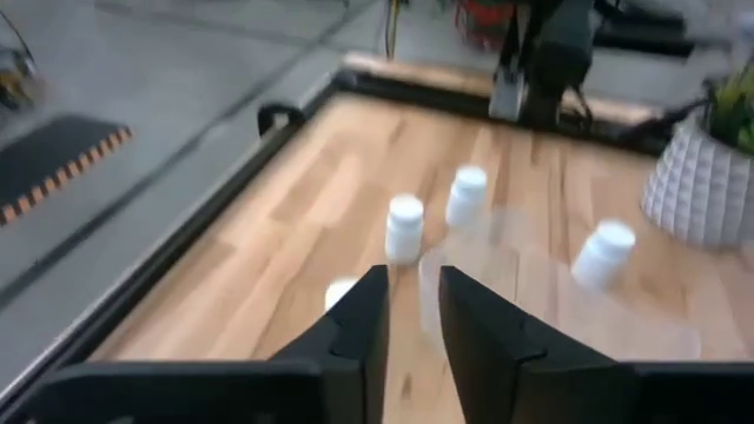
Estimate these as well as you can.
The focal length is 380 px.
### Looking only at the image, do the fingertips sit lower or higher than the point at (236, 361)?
higher

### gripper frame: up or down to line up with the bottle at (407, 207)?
down

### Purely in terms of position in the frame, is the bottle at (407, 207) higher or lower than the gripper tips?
higher

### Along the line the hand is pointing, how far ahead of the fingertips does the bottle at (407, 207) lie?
about 29.2 centimetres

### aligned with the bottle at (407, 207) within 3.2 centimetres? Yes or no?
no

